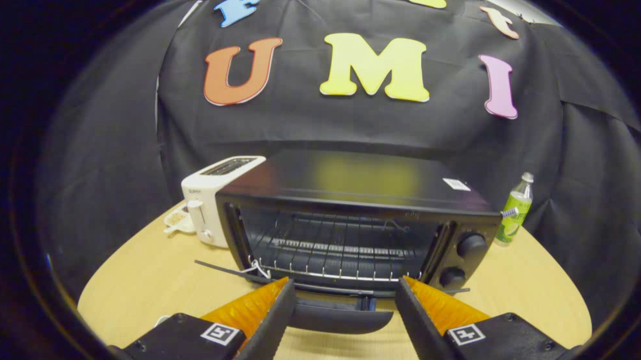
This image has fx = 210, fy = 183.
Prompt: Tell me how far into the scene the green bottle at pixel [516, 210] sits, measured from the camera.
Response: 23.2 centimeters

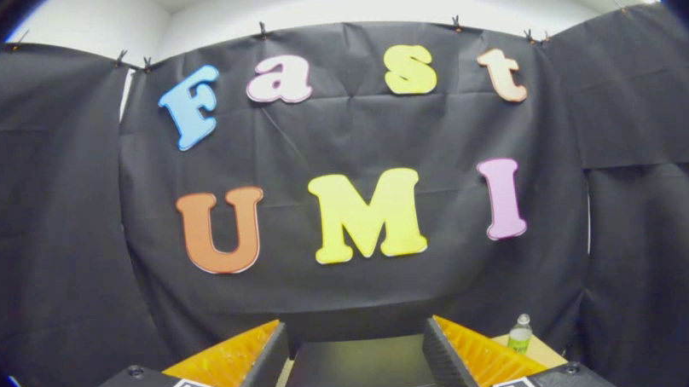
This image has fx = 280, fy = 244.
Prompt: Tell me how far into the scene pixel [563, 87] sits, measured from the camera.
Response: 90.5 centimeters

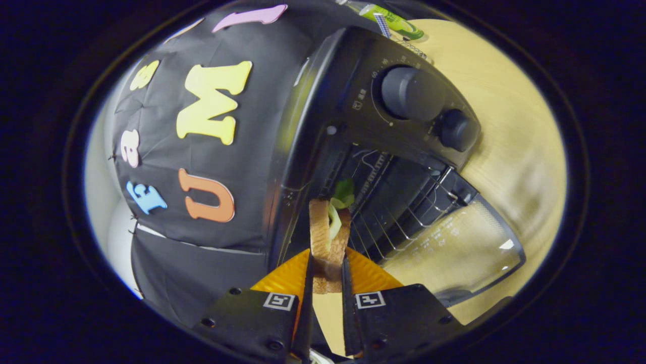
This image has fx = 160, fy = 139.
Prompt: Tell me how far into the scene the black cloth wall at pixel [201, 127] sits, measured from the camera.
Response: 43.1 centimeters

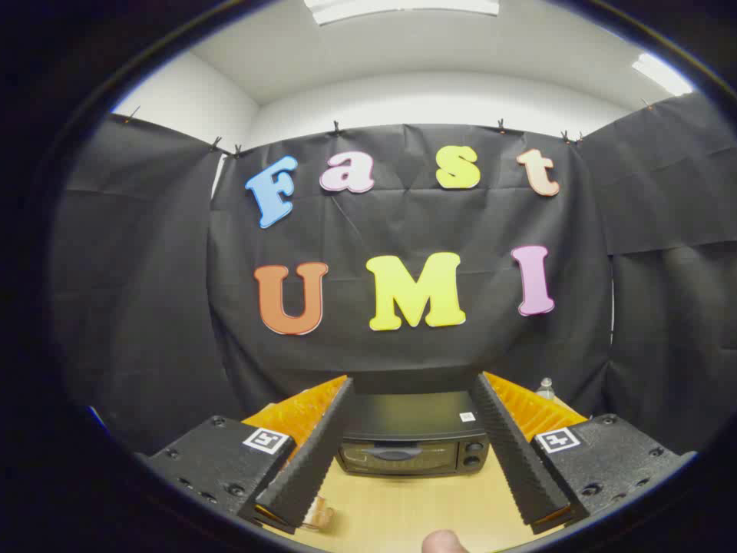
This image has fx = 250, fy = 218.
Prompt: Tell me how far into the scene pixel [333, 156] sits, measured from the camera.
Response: 108.1 centimeters

